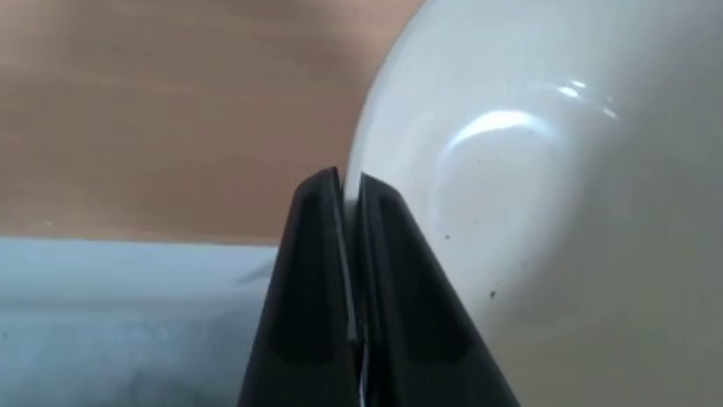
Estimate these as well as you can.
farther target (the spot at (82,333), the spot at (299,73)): the spot at (82,333)
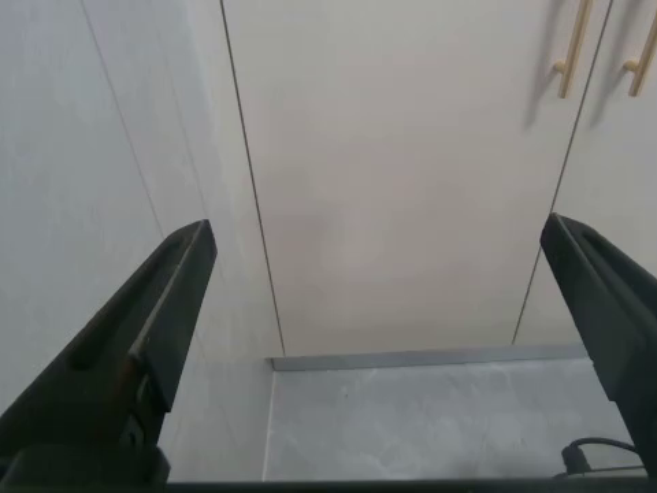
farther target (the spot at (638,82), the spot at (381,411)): the spot at (381,411)
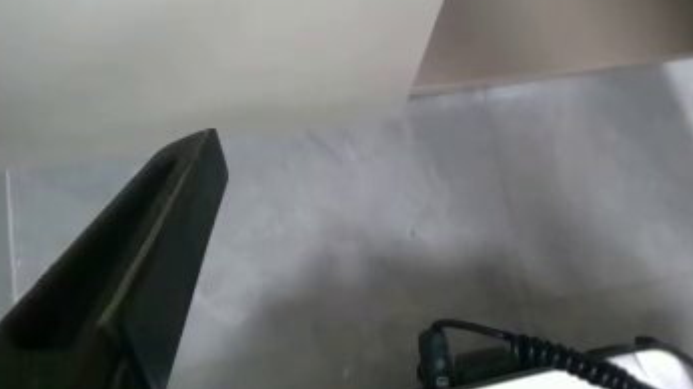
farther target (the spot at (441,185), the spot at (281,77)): the spot at (441,185)
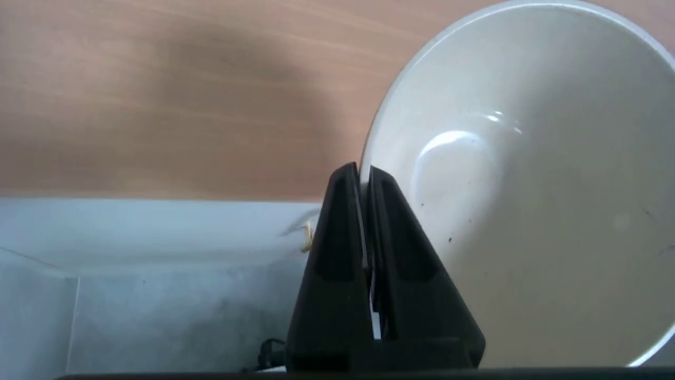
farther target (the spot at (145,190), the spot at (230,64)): the spot at (230,64)
